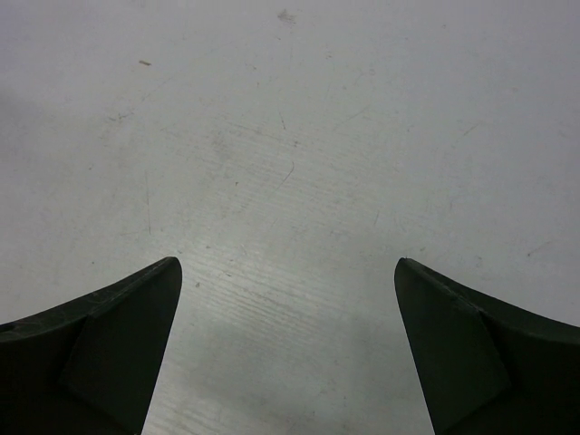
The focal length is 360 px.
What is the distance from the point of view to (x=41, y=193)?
0.250 meters

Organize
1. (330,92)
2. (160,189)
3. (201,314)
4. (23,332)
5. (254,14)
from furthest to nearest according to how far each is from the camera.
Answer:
(254,14), (330,92), (160,189), (201,314), (23,332)

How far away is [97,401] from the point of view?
0.087 m

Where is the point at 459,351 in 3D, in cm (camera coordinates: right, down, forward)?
(4.4, 3.5, 9.2)

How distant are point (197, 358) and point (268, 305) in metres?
0.050

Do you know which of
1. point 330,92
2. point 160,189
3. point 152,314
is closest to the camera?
point 152,314

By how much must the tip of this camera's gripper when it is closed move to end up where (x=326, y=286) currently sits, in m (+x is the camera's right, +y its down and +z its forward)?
(0.027, 0.025, 0.071)

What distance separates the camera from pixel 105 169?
258 millimetres

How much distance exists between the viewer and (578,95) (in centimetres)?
28.3

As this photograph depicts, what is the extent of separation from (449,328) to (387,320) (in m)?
0.118

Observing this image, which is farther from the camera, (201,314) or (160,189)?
(160,189)

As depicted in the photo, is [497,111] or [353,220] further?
[497,111]

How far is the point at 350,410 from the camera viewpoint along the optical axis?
191 mm

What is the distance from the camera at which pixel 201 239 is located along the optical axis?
234 mm

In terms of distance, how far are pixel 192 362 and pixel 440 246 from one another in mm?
169

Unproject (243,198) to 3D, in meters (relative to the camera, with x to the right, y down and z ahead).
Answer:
(-0.031, -0.013, 0.247)

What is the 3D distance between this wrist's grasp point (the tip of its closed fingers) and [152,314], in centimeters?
5.4

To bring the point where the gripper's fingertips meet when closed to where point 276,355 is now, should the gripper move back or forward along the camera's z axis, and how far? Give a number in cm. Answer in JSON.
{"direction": "forward", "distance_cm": 5.4}

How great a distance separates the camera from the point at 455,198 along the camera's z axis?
0.802ft

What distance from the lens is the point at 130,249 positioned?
9.14 inches

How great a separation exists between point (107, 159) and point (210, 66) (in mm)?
114

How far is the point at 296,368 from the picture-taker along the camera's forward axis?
0.201 m

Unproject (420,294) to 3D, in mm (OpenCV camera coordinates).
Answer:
(44, 26, 118)

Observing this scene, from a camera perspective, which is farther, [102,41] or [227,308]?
[102,41]

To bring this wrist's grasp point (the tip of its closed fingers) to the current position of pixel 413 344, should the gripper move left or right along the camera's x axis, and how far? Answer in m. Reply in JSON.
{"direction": "right", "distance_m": 0.048}

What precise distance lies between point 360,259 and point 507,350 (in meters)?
0.156

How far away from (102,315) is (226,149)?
18.9 cm
